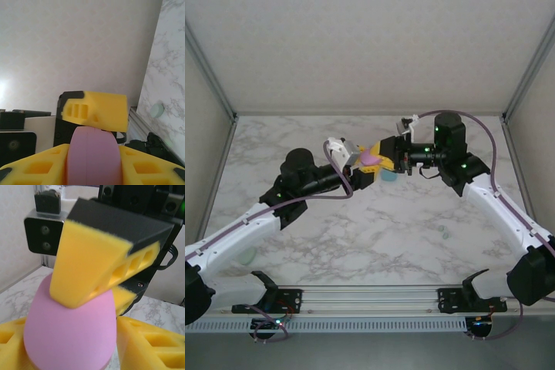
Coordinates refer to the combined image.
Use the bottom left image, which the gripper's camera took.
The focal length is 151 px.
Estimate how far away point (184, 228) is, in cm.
52.8
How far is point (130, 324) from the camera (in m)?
0.076
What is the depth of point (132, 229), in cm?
7.0
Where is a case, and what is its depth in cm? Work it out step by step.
Position in the image: (69, 332)
Edge pixels: (27, 317), (116, 340)
Apparent size = √((116 − 27)² + (340 − 317)²) = 92 px
Real size ≈ 3.9 cm
Depth = focal length × real size / apparent size = 151 × 3.9 / 92 = 6.4 cm
